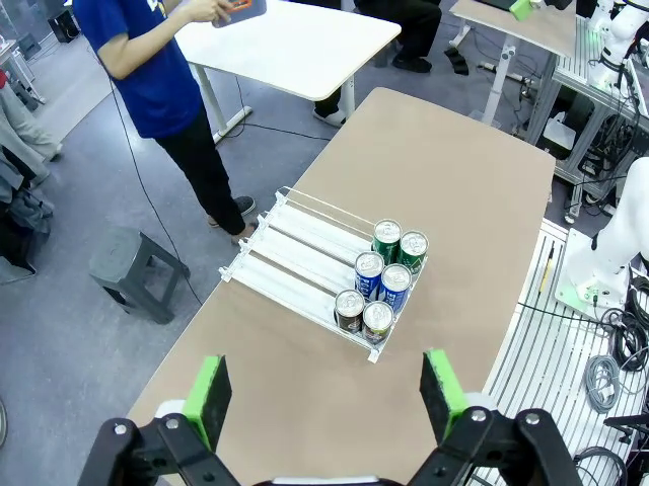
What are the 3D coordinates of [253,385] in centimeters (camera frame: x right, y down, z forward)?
(-14.5, 27.7, 67.6)

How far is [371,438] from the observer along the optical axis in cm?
61.2

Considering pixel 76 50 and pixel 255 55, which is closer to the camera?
pixel 255 55

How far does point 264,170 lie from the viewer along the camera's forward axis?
7.025ft

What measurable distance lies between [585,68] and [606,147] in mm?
592

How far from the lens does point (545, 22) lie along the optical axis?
1269 mm

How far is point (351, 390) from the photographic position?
66.0 cm

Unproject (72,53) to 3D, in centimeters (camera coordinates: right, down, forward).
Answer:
(-332.4, -251.8, 346.5)

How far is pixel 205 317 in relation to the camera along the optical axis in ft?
2.46

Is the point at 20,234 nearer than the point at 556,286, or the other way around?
the point at 556,286

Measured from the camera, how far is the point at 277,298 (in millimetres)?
754

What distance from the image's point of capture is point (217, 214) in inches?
64.74

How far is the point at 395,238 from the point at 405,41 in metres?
2.19

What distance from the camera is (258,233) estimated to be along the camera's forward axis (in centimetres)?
83.4

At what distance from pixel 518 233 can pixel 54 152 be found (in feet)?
10.38

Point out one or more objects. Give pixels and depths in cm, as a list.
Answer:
- dispenser [293,246]: 81.2 cm

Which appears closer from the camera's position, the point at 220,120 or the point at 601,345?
the point at 601,345

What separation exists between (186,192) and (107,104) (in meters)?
1.54
